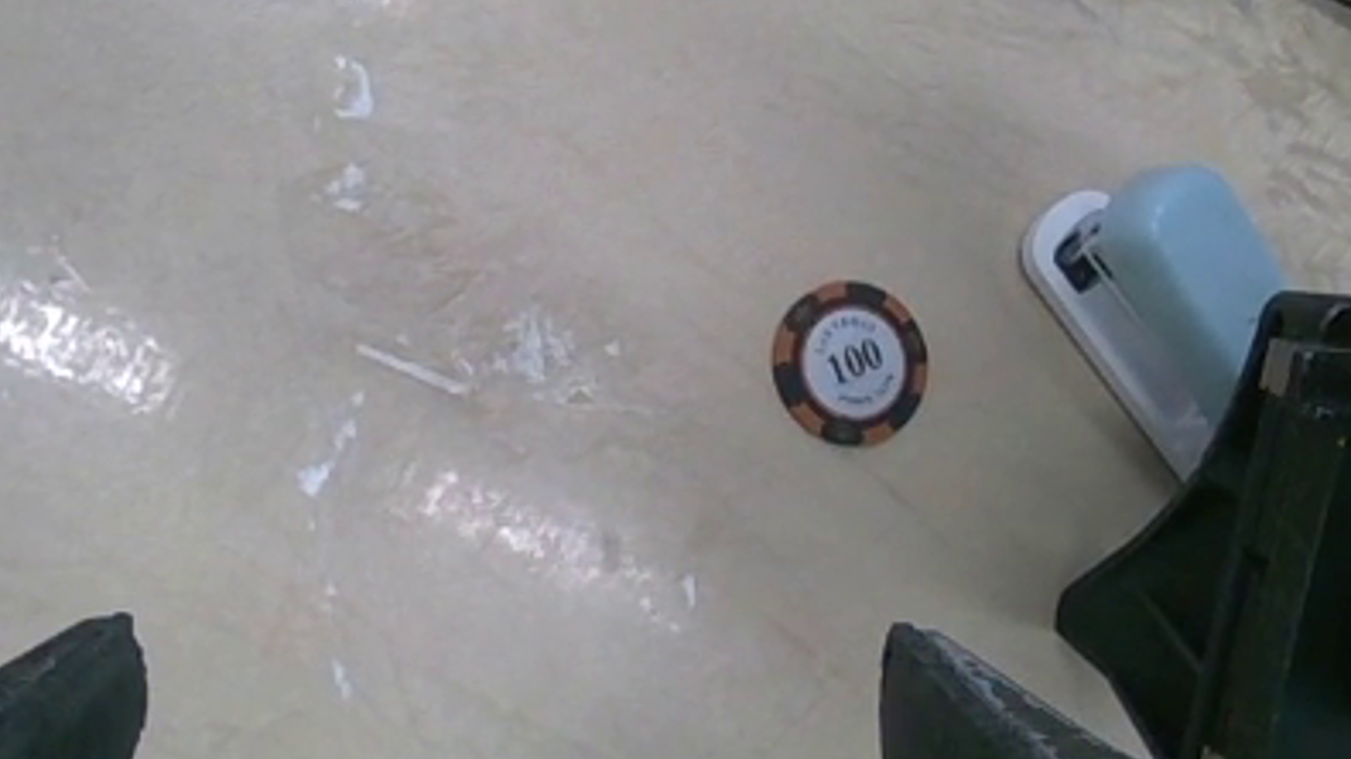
The camera sees the poker chip at x=843, y=350 at a depth of 0.356 m.
The poker chip at x=843, y=350 has a width of 0.039 m.
